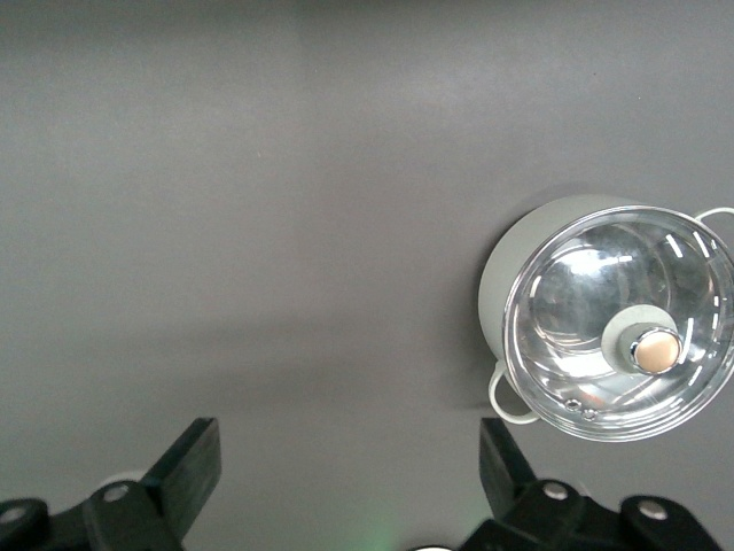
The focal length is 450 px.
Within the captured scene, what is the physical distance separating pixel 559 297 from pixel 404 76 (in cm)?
31.6

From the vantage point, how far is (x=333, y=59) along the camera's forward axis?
1.670ft

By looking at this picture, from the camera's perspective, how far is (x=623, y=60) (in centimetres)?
50.0

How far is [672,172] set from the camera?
525 mm

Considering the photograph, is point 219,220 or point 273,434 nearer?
point 219,220

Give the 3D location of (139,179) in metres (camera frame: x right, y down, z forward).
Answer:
(-0.285, -0.121, 0.546)

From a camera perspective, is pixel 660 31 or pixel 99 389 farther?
pixel 99 389

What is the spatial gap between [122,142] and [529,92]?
1.606 feet

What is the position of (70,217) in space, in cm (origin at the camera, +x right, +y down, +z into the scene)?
(-38.0, -7.6, 55.8)

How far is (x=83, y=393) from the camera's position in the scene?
24.14 inches

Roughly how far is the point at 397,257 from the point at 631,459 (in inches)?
17.16

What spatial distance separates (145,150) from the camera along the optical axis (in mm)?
538

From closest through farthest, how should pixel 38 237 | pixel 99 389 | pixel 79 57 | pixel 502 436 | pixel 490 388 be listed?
pixel 502 436 → pixel 490 388 → pixel 79 57 → pixel 38 237 → pixel 99 389

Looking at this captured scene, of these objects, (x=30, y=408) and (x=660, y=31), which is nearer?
(x=660, y=31)

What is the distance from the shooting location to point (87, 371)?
0.606 m

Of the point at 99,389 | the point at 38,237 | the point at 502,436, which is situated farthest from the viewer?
the point at 99,389

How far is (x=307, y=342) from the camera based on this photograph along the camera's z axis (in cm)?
58.8

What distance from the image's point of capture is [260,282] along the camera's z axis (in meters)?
0.571

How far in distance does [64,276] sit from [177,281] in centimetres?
15.0

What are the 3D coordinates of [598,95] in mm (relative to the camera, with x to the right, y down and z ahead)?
(264, -210, 509)

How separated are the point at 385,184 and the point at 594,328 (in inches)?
11.79

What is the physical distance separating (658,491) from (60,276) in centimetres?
87.2

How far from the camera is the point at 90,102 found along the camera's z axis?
527 mm
